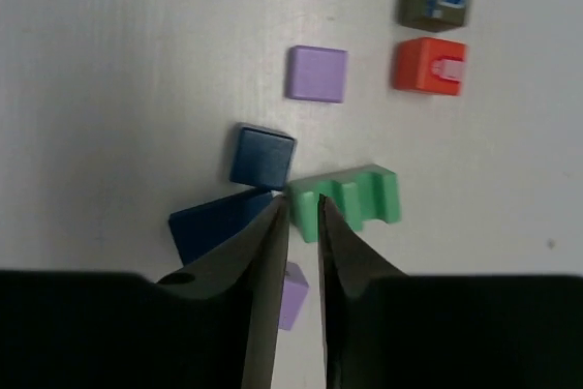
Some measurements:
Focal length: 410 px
### If the gripper drifted off the blue block at (x=263, y=155) and ended up over the green stepped block at (x=364, y=191), which way did it drift, left or right?
right

### Sweeping the blue block at (x=263, y=155) farther from the green stepped block at (x=364, y=191): fingers go on which side of the blue block at (x=263, y=155), left or right, in the camera view?
right

